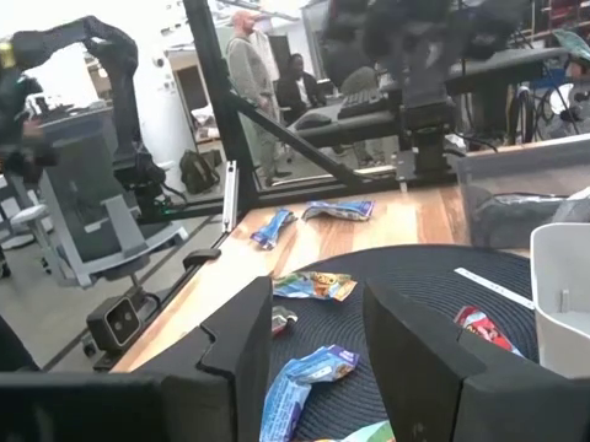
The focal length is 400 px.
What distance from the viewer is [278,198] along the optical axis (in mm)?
818

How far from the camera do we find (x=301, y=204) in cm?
79.3

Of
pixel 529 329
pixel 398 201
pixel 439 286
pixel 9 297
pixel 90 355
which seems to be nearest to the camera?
pixel 529 329

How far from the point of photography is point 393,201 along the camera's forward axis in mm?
698

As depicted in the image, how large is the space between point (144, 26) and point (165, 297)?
181.79 inches

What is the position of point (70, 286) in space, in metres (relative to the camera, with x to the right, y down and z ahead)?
(-1.022, 0.300, 1.770)

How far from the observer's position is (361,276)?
0.485m

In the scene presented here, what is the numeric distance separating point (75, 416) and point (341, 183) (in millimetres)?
772

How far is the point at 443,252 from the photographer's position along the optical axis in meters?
0.501

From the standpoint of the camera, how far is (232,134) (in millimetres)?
784

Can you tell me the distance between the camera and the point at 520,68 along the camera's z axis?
3.622ft

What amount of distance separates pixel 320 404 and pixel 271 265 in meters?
0.269

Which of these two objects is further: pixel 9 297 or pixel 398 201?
pixel 9 297

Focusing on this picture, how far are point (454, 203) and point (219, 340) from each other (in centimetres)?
62.6

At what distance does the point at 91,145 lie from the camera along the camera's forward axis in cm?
162.1

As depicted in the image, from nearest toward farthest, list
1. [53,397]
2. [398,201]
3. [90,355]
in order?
[53,397]
[398,201]
[90,355]

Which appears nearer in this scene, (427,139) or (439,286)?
(439,286)

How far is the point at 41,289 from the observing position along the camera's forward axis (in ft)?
9.700

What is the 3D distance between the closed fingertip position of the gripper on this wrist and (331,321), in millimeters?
318

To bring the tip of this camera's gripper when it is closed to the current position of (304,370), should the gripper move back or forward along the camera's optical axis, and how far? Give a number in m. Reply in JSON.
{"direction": "forward", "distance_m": 0.215}

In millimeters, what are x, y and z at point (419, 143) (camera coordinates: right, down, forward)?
(221, -138, 718)

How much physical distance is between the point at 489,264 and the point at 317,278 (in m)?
0.193

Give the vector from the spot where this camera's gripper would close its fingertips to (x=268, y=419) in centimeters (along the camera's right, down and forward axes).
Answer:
(-2.6, 13.0, 18.8)

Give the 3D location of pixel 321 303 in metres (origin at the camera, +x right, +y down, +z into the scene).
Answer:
(0.029, 0.093, 0.448)

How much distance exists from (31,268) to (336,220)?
3726 millimetres

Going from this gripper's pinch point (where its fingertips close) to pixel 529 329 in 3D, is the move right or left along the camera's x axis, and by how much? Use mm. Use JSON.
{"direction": "right", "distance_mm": 193}

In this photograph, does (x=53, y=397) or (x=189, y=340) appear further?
(x=189, y=340)
